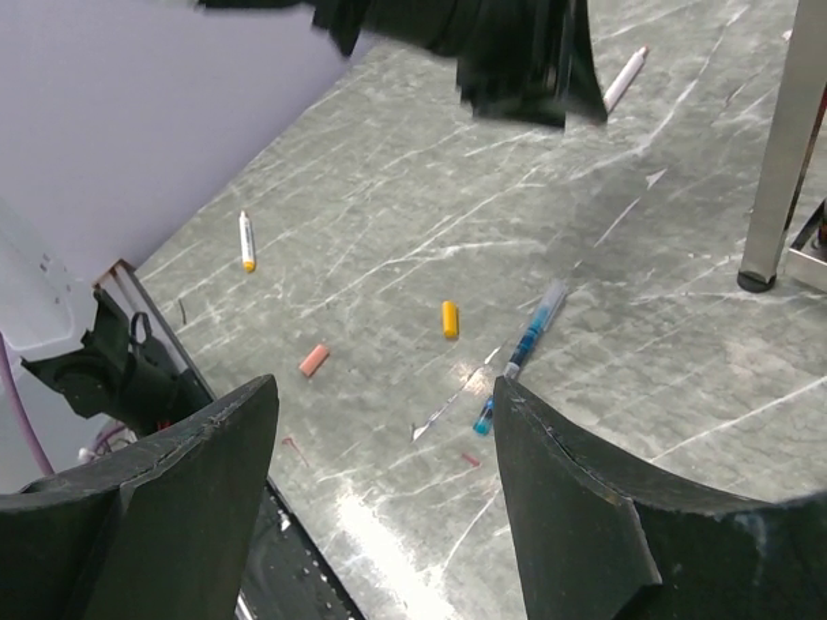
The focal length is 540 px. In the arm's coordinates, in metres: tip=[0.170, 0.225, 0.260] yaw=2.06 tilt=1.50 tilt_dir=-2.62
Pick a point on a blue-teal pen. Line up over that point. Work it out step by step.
Blue-teal pen: at (549, 303)
Where the gripper would land: (562, 563)
Offset right in the image ≈ 0.022 m (as if seen from straight overhead; perspective puts the point's pixel left of the landing spot)
Offset up in the image ≈ 0.195 m
Image right, in the arm's axes = (cos(yaw), sin(yaw)) = (cos(2.06), sin(2.06)) = (-0.470, 0.883)
Image up, in the arm's axes = (-sin(yaw), cos(yaw)) = (-0.883, -0.470)
Move = offset right × image right + offset up × image up = 0.022 × (-0.470, 0.883) + 0.195 × (-0.883, -0.470) = (-0.183, -0.072) m
New position = tip + move = (0.170, 0.225) + (-0.183, -0.072) = (-0.013, 0.153) m
Distance to move = √((-0.183)² + (-0.072)²) = 0.197 m
Lined up to begin with (within 0.02 m)? 0.197 ≥ 0.02, so no
